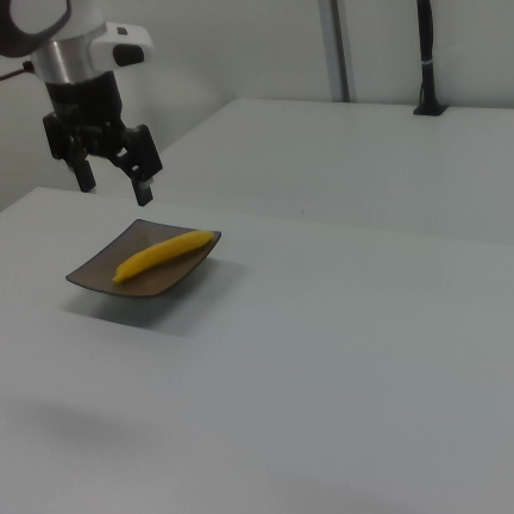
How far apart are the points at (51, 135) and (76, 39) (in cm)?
16.9
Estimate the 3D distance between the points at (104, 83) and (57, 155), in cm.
14.8
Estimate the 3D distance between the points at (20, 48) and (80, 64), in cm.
9.3
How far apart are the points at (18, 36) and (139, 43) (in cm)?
14.8
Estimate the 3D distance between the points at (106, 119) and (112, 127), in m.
0.013
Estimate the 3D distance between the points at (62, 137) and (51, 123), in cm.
2.6
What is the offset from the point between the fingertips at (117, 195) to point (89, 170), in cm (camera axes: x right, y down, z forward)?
-3.8, -3.3, 0.8
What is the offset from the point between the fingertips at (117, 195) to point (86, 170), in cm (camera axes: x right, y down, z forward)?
-4.0, -3.2, 0.3
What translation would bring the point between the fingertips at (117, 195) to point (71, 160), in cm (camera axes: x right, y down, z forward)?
-5.0, -4.3, -2.0
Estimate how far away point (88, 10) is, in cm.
76.0
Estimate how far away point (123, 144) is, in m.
0.862
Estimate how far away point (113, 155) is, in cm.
84.9
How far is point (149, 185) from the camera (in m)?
0.882
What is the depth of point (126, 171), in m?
0.861
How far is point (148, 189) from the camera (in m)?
0.882
